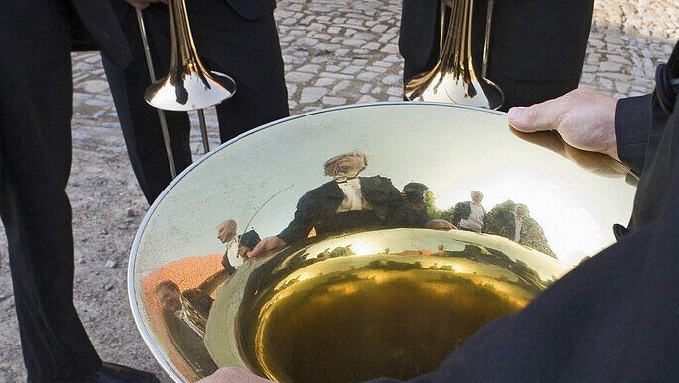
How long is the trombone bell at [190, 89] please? Around 0.19 meters long.
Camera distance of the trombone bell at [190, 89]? Depth: 2.41 meters.
